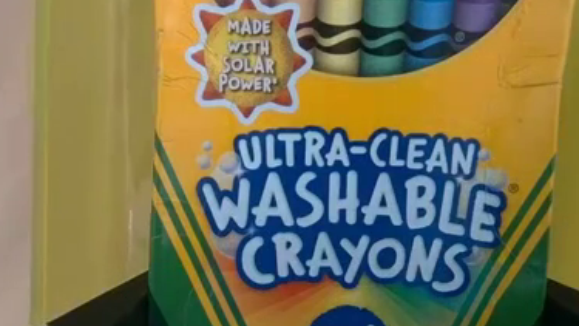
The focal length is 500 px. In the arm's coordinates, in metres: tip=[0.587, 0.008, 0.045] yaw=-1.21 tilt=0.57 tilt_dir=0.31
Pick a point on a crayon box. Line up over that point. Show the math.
Crayon box: pixel (354, 179)
Going straight down, the gripper lands at: (343, 282)
Gap right in the image ~ -0.003 m
Gap up in the image ~ 0.015 m
Image right, in the arm's axes = (cos(yaw), sin(yaw)) = (cos(-1.21), sin(-1.21)) = (0.353, -0.936)
Image up, in the arm's axes = (-sin(yaw), cos(yaw)) = (0.936, 0.353)
Move = gap right * image right + gap up * image up = -0.003 * (0.353, -0.936) + 0.015 * (0.936, 0.353) = (0.013, 0.008) m
Target = tip + move = (0.587, 0.008) + (0.013, 0.008) = (0.600, 0.016) m
Distance to move = sqrt(0.013**2 + 0.008**2) = 0.015 m
Lined up before the move (within 0.02 m)? 0.015 < 0.02, so yes
